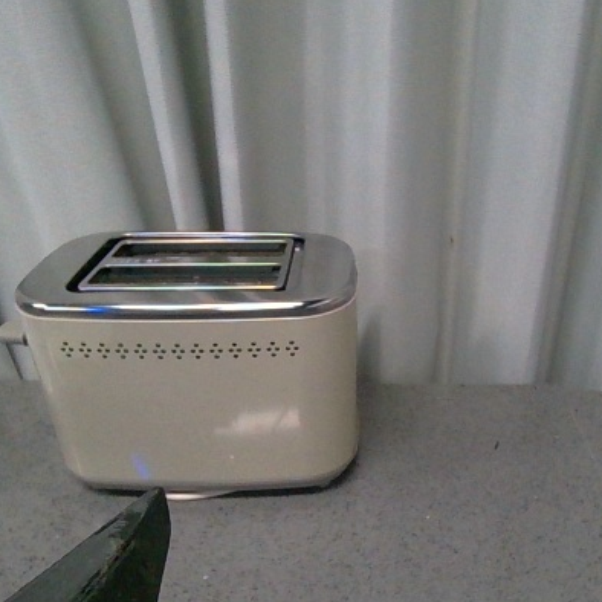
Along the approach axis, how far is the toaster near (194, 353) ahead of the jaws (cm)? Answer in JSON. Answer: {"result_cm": 30.2}
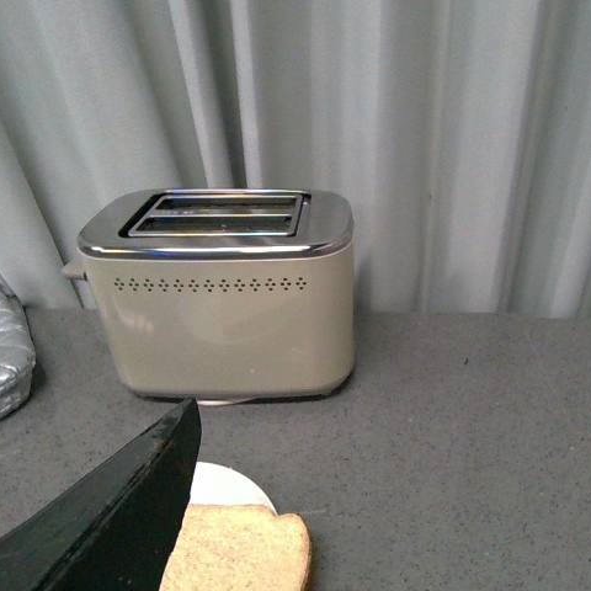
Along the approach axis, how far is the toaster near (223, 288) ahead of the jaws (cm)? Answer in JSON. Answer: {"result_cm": 30.2}
